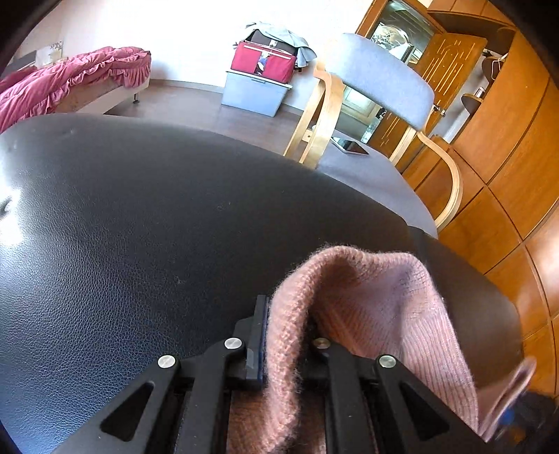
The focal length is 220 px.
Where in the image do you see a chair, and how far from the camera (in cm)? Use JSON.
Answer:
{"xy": [381, 79], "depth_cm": 52.5}

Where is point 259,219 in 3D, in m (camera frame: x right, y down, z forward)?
(-0.013, -0.019, 0.175)

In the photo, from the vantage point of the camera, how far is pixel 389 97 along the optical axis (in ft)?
1.862

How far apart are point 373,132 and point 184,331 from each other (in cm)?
296.8

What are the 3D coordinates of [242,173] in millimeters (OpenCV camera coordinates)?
(-31, -69, 201)

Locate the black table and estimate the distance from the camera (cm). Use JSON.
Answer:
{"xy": [139, 210], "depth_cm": 13.7}

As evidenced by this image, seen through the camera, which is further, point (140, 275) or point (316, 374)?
point (140, 275)

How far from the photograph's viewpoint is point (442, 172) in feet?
3.213

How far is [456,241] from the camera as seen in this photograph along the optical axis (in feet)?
2.761

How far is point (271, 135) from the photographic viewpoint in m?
1.492

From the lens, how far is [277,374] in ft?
0.214

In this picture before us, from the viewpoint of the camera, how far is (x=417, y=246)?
0.820 feet

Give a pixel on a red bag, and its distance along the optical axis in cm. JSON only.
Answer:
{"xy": [263, 62], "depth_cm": 127.1}

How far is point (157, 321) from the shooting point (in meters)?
0.103

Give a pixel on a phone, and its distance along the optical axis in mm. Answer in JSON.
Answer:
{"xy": [351, 146], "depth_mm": 594}

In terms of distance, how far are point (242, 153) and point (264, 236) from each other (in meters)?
0.110

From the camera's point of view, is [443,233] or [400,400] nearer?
[400,400]

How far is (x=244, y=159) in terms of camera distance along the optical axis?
8.40 inches

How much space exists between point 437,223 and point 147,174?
2.372ft

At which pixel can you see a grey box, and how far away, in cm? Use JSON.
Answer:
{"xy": [253, 92], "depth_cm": 149.9}

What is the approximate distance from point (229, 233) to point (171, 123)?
0.182 metres

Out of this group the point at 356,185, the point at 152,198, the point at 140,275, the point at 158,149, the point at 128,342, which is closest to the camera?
the point at 128,342
